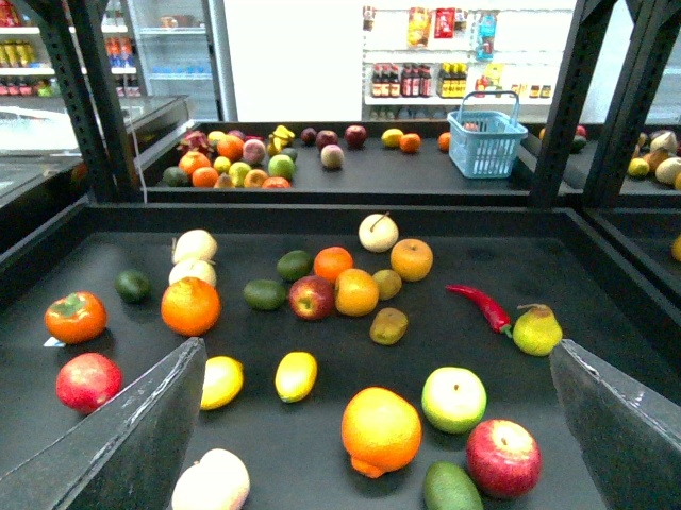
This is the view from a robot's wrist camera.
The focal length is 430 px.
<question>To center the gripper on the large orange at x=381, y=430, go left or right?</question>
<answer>right</answer>
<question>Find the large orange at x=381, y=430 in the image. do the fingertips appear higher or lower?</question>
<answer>higher</answer>
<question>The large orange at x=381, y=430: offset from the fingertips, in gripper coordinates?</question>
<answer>right: 3.8 cm / down: 34.3 cm / forward: 24.6 cm</answer>
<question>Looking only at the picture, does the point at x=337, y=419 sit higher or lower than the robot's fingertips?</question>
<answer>lower</answer>
